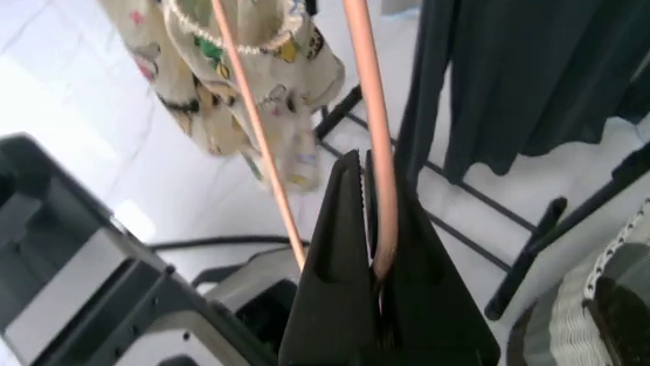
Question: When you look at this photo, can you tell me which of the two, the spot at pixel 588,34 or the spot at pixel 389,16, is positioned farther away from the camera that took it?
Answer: spot at pixel 389,16

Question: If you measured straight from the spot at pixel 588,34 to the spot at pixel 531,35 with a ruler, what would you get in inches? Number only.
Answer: 4

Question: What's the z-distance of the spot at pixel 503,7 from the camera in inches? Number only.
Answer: 17

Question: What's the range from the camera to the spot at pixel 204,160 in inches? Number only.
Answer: 50

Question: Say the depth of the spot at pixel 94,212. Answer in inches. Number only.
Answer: 16

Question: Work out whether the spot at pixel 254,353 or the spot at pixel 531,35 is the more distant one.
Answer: spot at pixel 531,35

